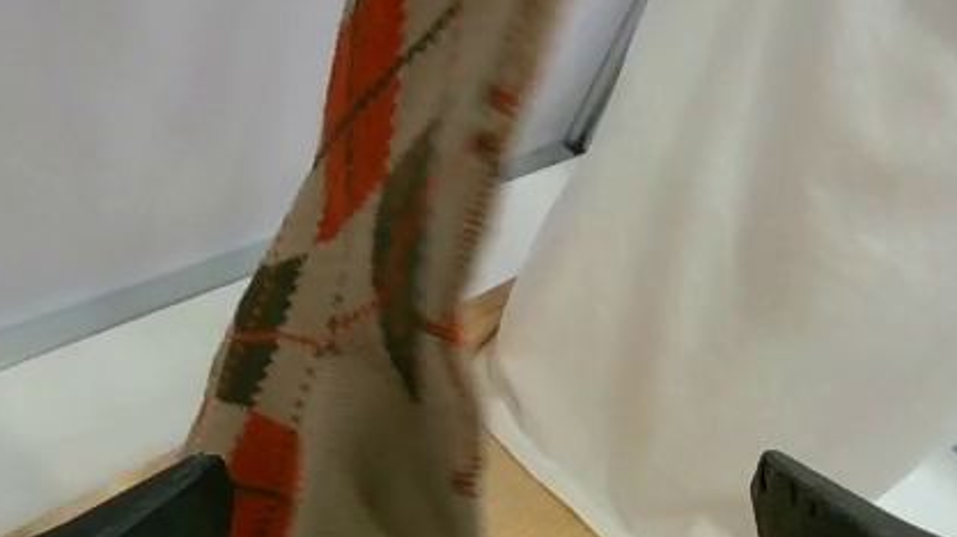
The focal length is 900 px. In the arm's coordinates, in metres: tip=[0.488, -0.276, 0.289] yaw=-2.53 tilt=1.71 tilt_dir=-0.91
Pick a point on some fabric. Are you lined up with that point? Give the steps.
Fabric: pixel (884, 187)
Where the gripper would land if lowered vertically: below the image
Offset right in the image ≈ 0.181 m
Offset up in the image ≈ 0.226 m
Image right, in the arm's axes = (cos(yaw), sin(yaw)) = (cos(-2.53), sin(-2.53)) = (-0.819, -0.574)
Image up, in the arm's axes = (-sin(yaw), cos(yaw)) = (0.574, -0.819)
Move = offset right * image right + offset up * image up = 0.181 * (-0.819, -0.574) + 0.226 * (0.574, -0.819) = (-0.019, -0.289) m
New position = tip + move = (0.488, -0.276) + (-0.019, -0.289) = (0.469, -0.565) m
Distance to move = sqrt((-0.019)^2 + (-0.289)^2) = 0.290 m
Lined up (within 0.02 m)? 0.290 >= 0.02, so no
